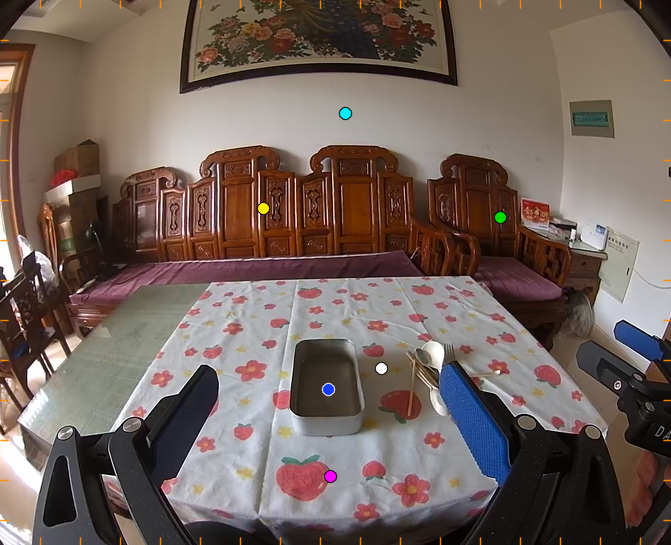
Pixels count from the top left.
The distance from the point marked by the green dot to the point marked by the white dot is 157 centimeters.
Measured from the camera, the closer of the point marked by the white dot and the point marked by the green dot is the point marked by the white dot.
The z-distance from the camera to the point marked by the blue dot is 50 centimeters.
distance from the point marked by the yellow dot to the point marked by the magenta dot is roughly 149 centimeters
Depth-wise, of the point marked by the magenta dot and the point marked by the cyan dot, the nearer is the point marked by the magenta dot.
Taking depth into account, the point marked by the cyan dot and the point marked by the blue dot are 154 centimeters apart.
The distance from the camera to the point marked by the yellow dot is 157 centimeters.
